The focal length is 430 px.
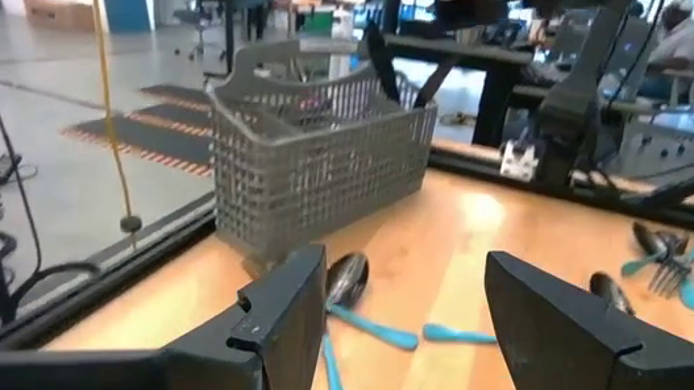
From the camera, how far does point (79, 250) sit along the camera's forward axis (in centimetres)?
183.7

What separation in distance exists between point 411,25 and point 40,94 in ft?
12.05

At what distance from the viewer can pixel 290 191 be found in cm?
42.7

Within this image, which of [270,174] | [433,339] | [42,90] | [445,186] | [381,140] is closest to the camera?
[433,339]

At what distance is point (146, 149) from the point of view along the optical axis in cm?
284.7

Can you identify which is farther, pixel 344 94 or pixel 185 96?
pixel 185 96

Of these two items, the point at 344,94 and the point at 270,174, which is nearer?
the point at 270,174

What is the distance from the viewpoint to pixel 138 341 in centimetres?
33.6

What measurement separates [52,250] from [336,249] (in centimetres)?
181.0

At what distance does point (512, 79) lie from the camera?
3.732 ft

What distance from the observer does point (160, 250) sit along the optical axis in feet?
1.39

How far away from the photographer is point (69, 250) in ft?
6.01

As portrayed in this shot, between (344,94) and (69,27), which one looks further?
(69,27)

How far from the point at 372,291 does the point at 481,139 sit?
0.95 metres

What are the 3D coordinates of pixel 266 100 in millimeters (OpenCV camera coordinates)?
(-87, -103, 475)

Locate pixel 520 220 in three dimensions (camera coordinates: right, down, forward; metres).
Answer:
(0.239, 0.035, 0.571)

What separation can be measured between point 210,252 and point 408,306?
0.21 meters

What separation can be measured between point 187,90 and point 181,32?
205.6 cm

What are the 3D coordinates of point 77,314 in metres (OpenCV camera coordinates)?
(-0.216, 0.096, 0.355)

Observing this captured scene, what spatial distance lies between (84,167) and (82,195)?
360mm

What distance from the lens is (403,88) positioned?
610 mm

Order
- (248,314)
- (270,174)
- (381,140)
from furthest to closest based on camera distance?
(381,140)
(270,174)
(248,314)

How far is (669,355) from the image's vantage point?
5.5cm
